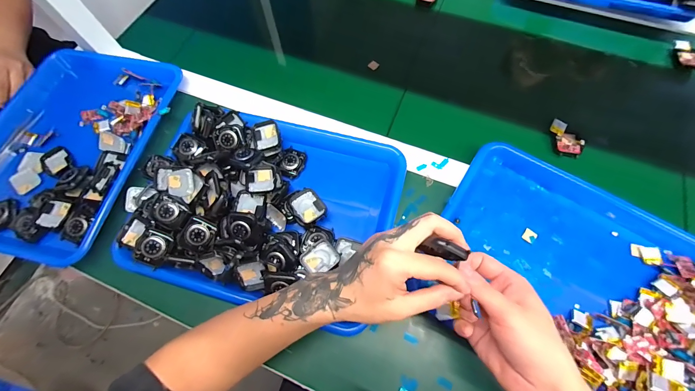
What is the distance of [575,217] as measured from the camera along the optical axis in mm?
392

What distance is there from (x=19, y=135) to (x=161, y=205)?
30.9cm

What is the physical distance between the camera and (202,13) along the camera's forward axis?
70.0 cm

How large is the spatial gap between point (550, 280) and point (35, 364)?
1502 millimetres

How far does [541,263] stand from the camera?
0.375 meters

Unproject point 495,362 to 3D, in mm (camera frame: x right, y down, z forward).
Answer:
(132, 149, 269)

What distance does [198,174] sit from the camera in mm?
379

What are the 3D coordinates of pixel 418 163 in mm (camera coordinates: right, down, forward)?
(103, -46, 436)

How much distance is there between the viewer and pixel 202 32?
0.717 m

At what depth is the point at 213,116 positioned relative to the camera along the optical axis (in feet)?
1.397

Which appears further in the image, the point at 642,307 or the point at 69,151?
the point at 69,151

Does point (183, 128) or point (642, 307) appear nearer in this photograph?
point (642, 307)

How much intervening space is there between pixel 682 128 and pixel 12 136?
1001mm

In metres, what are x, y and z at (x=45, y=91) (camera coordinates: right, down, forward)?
(-0.483, -0.166, 0.482)

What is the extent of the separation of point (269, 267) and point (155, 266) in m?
0.138

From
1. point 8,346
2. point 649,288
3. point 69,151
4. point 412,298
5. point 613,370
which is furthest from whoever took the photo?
point 8,346

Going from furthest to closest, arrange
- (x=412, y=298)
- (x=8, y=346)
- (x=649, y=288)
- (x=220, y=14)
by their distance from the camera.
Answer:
(x=8, y=346) > (x=220, y=14) > (x=649, y=288) > (x=412, y=298)

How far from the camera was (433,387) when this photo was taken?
34.6 centimetres

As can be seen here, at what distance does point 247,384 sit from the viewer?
0.977 meters

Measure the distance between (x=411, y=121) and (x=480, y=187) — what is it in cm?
18.2

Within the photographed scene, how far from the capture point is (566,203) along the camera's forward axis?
0.395 m

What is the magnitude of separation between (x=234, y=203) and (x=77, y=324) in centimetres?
111.8

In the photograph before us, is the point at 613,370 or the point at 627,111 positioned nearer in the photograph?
the point at 613,370
